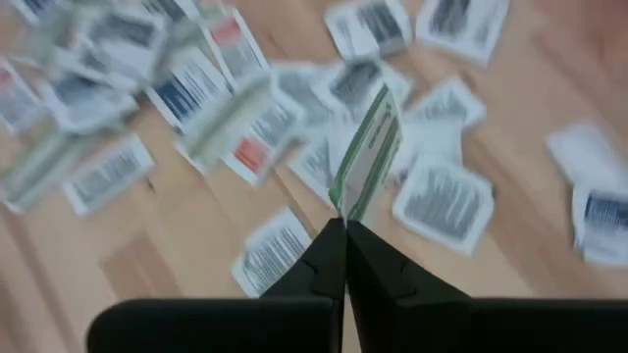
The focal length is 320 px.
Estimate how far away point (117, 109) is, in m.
0.22
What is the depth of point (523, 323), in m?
0.04
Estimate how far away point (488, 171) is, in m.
0.20
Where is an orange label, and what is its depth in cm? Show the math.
Location: (251, 151)
Edge pixels: (244, 163), (260, 142)
Apparent size = √((260 - 244)² + (163 - 142)²) = 26 px
Physical size ≈ 1.8 cm
Depth = focal length · physical size / apparent size = 320 · 1.8 / 26 = 22.2 cm
